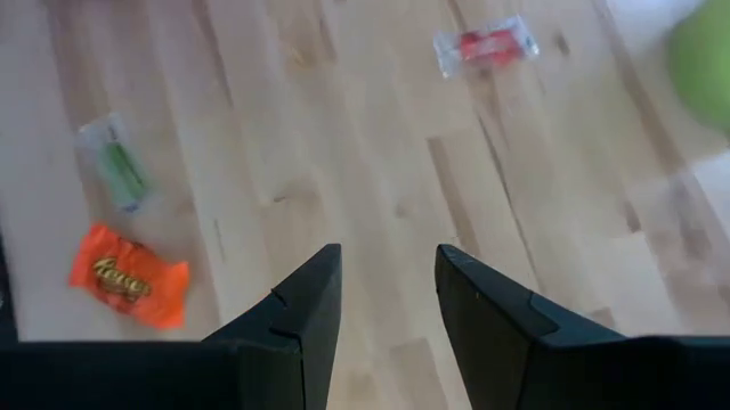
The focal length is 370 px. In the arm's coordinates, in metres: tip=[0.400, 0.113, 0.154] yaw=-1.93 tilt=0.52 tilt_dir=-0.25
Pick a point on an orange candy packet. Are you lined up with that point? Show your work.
Orange candy packet: pixel (138, 284)
Spot straight below the gripper: (393, 265)
Gap right in the picture ≈ -0.168 m
Gap up in the picture ≈ -0.013 m
Picture right, in the arm's axes = (cos(yaw), sin(yaw)) = (cos(-1.93), sin(-1.93)) = (-0.352, -0.936)
Picture up, in the arm's axes = (-sin(yaw), cos(yaw)) = (0.936, -0.352)
Move = gap right × picture right + gap up × picture up = -0.168 × (-0.352, -0.936) + (-0.013) × (0.936, -0.352) = (0.047, 0.162) m
Goal = tip + move = (0.400, 0.113) + (0.047, 0.162) = (0.447, 0.275) m
Distance to move = √(0.047² + 0.162²) = 0.169 m
Lined up (within 0.02 m)? 0.169 ≥ 0.02, so no
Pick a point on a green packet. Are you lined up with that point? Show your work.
Green packet: pixel (103, 134)
Spot straight below the gripper: (393, 265)
Gap right in the picture ≈ -0.217 m
Gap up in the picture ≈ 0.097 m
Picture right, in the arm's axes = (cos(yaw), sin(yaw)) = (cos(-1.93), sin(-1.93)) = (-0.352, -0.936)
Picture up, in the arm's axes = (-sin(yaw), cos(yaw)) = (0.936, -0.352)
Move = gap right × picture right + gap up × picture up = -0.217 × (-0.352, -0.936) + 0.097 × (0.936, -0.352) = (0.167, 0.169) m
Goal = tip + move = (0.400, 0.113) + (0.167, 0.169) = (0.567, 0.282) m
Distance to move = √(0.167² + 0.169²) = 0.238 m
Lined up (within 0.02 m)? 0.238 ≥ 0.02, so no
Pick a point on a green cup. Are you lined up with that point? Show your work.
Green cup: pixel (700, 35)
Spot straight below the gripper: (393, 265)
Gap right in the picture ≈ 0.215 m
Gap up in the picture ≈ 0.159 m
Picture right, in the arm's axes = (cos(yaw), sin(yaw)) = (cos(-1.93), sin(-1.93)) = (-0.352, -0.936)
Picture up, in the arm's axes = (-sin(yaw), cos(yaw)) = (0.936, -0.352)
Move = gap right × picture right + gap up × picture up = 0.215 × (-0.352, -0.936) + 0.159 × (0.936, -0.352) = (0.073, -0.257) m
Goal = tip + move = (0.400, 0.113) + (0.073, -0.257) = (0.473, -0.144) m
Distance to move = √(0.073² + (-0.257)²) = 0.267 m
Lined up (within 0.02 m)? 0.267 ≥ 0.02, so no
